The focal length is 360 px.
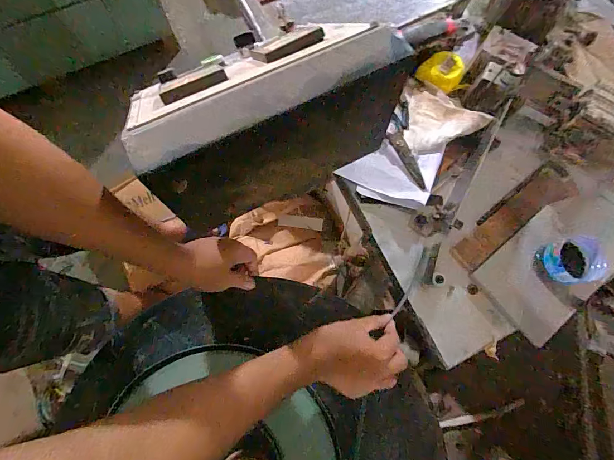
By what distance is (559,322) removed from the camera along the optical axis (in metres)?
0.563

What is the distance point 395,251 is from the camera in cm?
60.0

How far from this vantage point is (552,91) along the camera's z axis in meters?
0.619

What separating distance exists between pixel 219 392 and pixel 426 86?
606mm

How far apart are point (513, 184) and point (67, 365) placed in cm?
76.5

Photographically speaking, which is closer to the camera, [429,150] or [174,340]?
[174,340]

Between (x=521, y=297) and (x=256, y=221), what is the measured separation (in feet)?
2.691

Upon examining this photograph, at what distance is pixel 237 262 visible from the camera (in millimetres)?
549

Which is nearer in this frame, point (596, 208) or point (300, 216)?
point (596, 208)

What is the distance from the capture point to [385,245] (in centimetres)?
60.4

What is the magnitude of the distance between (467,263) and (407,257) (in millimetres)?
98

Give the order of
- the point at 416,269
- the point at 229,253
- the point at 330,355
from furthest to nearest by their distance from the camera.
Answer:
the point at 416,269, the point at 229,253, the point at 330,355

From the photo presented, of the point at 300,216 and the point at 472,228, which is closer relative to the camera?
the point at 472,228

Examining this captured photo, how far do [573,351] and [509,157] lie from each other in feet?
1.081

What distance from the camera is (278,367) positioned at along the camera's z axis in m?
0.434

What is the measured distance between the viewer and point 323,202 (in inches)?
45.86

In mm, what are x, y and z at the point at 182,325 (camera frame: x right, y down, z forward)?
(-200, 154, 573)

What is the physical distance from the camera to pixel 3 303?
0.501 metres

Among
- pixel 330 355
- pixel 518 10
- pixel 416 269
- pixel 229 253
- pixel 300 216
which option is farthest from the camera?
pixel 300 216

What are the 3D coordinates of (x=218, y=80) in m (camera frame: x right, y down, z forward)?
(-0.092, -0.156, 0.370)

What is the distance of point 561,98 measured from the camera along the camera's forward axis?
2.027ft

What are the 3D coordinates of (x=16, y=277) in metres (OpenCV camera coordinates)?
(-0.417, 0.068, 0.511)

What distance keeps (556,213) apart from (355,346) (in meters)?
0.428
